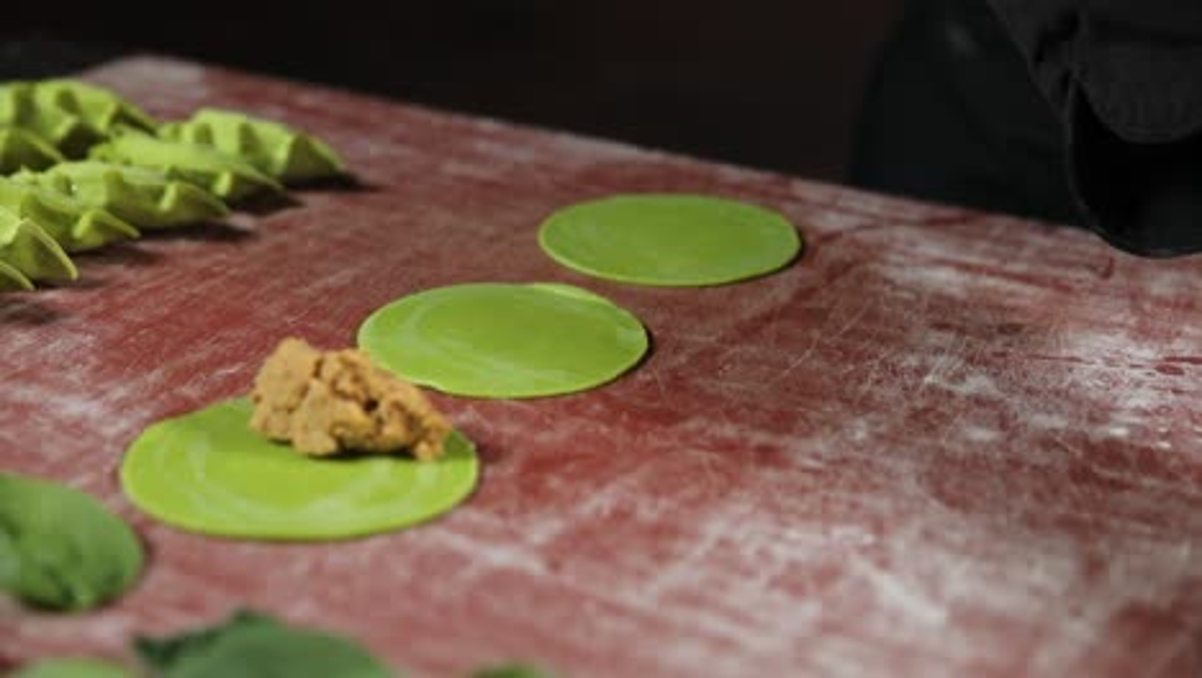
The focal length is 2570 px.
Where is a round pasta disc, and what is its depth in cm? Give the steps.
Pixel: (283, 481)
Edge pixels: (121, 468), (468, 494)
Size in pixels = sqrt((468 - 121)^2 + (494 - 468)^2) = 348 px
Actual size ≈ 9.1 cm
Depth = focal length * actual size / size in pixels = 2570 * 9.1 / 348 = 67.2 cm
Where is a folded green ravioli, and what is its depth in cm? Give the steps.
Pixel: (129, 193)
Edge pixels: (14, 175), (227, 211)
Size in pixels = sqrt((227 - 14)^2 + (211 - 175)^2) = 216 px
Actual size ≈ 7.0 cm
Depth = focal length * actual size / size in pixels = 2570 * 7.0 / 216 = 83.3 cm
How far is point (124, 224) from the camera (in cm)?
82.1
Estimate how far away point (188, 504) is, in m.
0.661
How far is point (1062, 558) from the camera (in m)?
0.655
